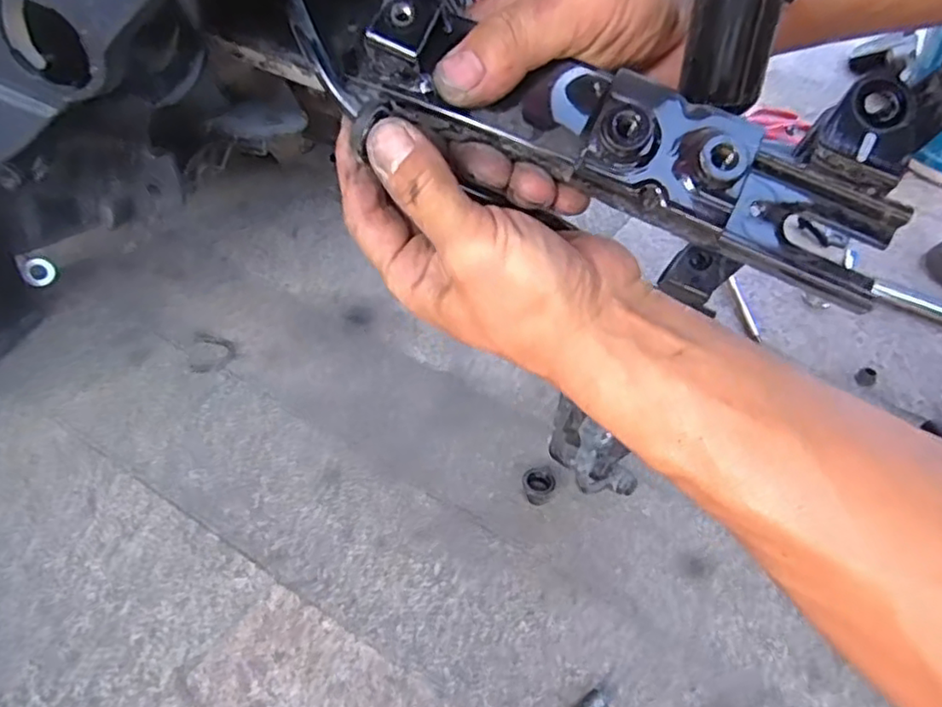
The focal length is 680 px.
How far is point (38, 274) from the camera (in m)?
0.577
